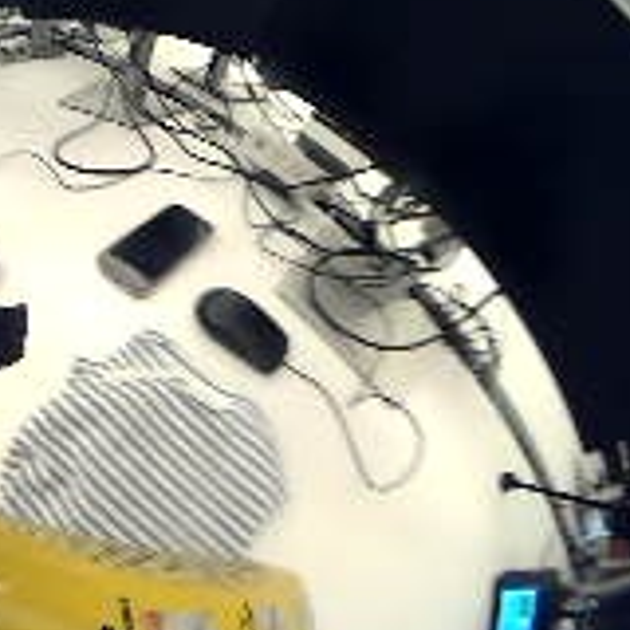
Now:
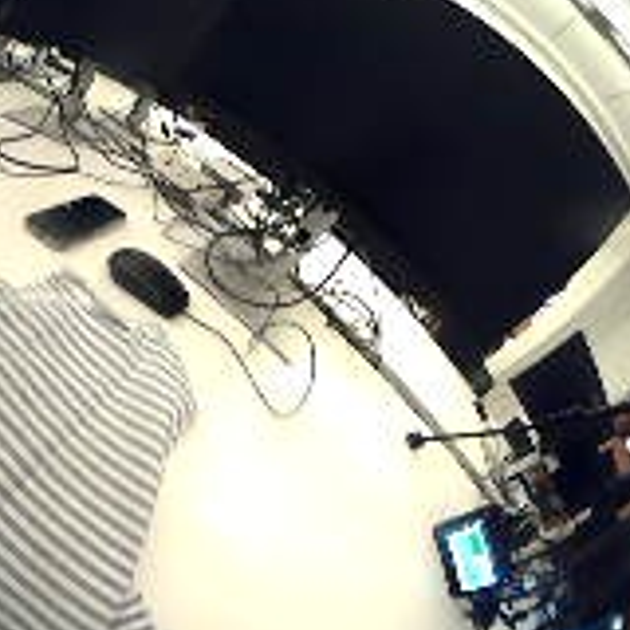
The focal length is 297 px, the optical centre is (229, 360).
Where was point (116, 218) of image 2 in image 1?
[202, 233]
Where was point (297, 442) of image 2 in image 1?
[386, 508]
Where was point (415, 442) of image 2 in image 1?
[508, 484]
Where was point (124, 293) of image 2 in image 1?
[215, 342]
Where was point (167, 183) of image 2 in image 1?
[261, 175]
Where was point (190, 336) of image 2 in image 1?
[289, 394]
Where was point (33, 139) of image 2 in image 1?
[96, 130]
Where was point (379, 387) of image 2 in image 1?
[486, 419]
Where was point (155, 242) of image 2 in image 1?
[250, 262]
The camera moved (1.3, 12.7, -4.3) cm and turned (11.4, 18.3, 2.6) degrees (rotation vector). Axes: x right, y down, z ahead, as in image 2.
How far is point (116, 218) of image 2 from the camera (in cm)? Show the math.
Match in image 1: (202, 233)
Lens distortion: too large to triangulate
Depth by eye ≈ 38.2 cm
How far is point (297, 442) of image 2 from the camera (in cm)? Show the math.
Match in image 1: (386, 508)
Lens distortion: too large to triangulate
Depth by eye ≈ 34.4 cm
